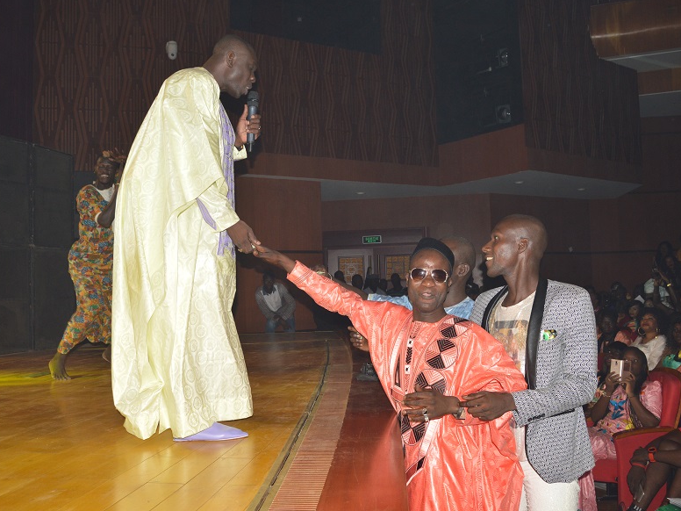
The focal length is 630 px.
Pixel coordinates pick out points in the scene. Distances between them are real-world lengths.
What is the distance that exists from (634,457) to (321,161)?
25.3 ft

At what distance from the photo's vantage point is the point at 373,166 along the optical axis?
10528 millimetres

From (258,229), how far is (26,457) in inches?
322

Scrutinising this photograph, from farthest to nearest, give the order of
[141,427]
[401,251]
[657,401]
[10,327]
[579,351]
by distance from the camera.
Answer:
[401,251] → [10,327] → [657,401] → [141,427] → [579,351]

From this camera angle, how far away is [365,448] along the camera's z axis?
7.74 feet

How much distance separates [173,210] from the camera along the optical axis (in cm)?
252

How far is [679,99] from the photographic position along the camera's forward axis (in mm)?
11471

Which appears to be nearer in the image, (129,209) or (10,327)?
(129,209)

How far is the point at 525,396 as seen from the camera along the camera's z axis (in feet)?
5.46

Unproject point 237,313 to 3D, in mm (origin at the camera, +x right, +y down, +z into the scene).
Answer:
(-1686, 939, 10184)

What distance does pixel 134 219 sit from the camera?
2.60 metres

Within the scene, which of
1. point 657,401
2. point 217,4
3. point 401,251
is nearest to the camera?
point 657,401

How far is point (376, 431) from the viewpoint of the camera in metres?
2.63

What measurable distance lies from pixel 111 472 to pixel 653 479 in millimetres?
2490

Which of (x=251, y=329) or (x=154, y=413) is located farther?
(x=251, y=329)

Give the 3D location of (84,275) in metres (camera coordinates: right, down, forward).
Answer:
(-1.79, 0.14, 4.35)

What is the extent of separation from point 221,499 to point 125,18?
849cm

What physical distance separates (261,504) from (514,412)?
0.74 metres

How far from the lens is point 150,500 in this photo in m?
1.80

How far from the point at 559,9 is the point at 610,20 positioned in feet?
2.70

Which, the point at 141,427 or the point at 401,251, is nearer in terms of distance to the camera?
the point at 141,427

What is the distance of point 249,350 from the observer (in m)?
6.17

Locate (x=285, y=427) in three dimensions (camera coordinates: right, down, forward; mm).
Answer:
(-235, 734, 2675)
